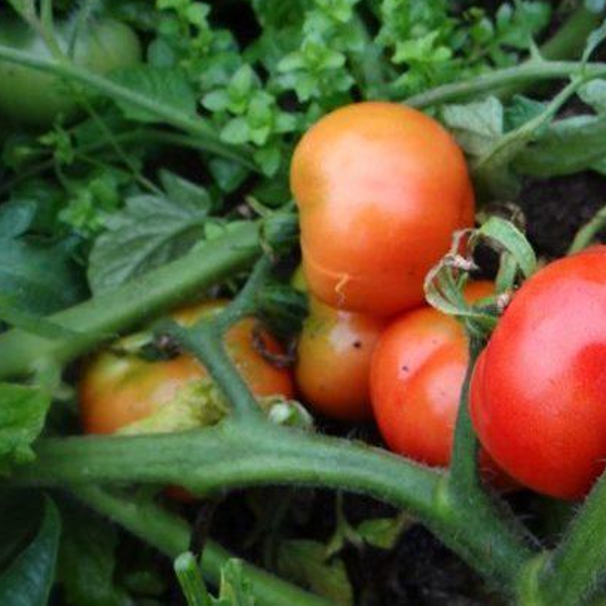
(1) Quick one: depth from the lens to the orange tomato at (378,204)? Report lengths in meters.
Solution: Close to 0.596 meters.
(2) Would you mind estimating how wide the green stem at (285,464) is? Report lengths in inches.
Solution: roughly 0.6 inches
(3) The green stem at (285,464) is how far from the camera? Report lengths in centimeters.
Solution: About 57.2 centimeters.
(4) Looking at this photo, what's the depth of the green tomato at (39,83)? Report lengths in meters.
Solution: The camera is 0.684 meters from the green tomato at (39,83).
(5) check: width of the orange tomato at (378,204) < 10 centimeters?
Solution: yep
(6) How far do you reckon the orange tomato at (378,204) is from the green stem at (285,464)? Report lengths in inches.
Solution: Roughly 3.2 inches in a straight line.
